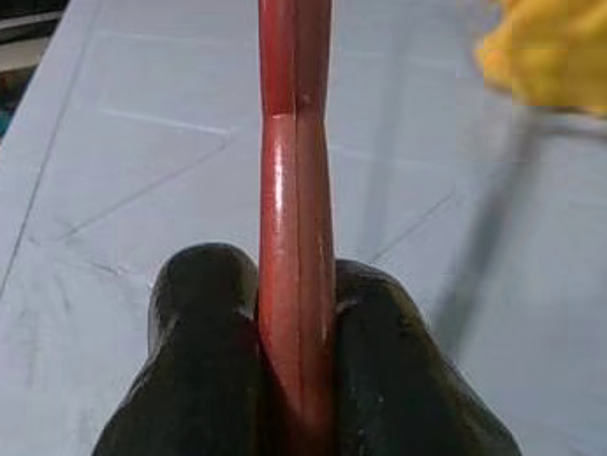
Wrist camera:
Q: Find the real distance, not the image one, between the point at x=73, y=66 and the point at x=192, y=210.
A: The Euclidean distance from the point at x=73, y=66 to the point at x=192, y=210 measures 23.9 cm.
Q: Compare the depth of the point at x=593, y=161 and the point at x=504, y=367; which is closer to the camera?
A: In the comparison between the point at x=593, y=161 and the point at x=504, y=367, the closer to the camera is the point at x=504, y=367.
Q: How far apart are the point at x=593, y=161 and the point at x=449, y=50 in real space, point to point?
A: A string stretched from the point at x=593, y=161 to the point at x=449, y=50 would measure 14.6 cm.
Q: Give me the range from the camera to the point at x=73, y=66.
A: In this image, the depth of the point at x=73, y=66 is roughly 47.9 cm.
